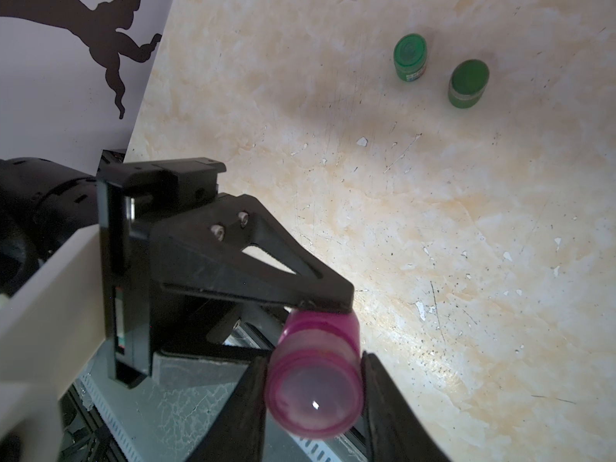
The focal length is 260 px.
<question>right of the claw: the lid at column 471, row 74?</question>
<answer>yes</answer>
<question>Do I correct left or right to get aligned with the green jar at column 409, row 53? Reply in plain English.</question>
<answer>In the photo, the green jar at column 409, row 53 is found to the right of the gripper.</answer>
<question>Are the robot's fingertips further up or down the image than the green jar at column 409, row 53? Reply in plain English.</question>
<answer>The robot's fingertips are further down in the image.</answer>
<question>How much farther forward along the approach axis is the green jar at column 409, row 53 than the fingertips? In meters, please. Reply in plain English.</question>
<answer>Depth-wise, along the approach, the green jar at column 409, row 53 lies in front of the fingers by 0.258 m.</answer>
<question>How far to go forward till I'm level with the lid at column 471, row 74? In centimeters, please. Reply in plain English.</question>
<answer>In the pointing direction, the distance still to close between the jaws and the lid at column 471, row 74 is 22.0 cm.</answer>
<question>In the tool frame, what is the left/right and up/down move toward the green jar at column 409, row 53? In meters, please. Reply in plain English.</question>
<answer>To center the green jar at column 409, row 53 on the tool axis, the gripper moves 0.101 m to the right and 0.114 m up.</answer>
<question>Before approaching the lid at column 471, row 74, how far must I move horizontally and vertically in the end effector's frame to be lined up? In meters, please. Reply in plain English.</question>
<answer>To line the gripper up with the lid at column 471, row 74 in its own frame, it should move 0.151 m to the right and 0.095 m up.</answer>
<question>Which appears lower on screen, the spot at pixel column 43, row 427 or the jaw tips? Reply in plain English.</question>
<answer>The spot at pixel column 43, row 427 is lower in the picture.</answer>
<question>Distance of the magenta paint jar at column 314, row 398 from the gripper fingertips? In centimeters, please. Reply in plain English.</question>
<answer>The Euclidean distance from the gripper fingertips to the magenta paint jar at column 314, row 398 is 1.1 cm.</answer>
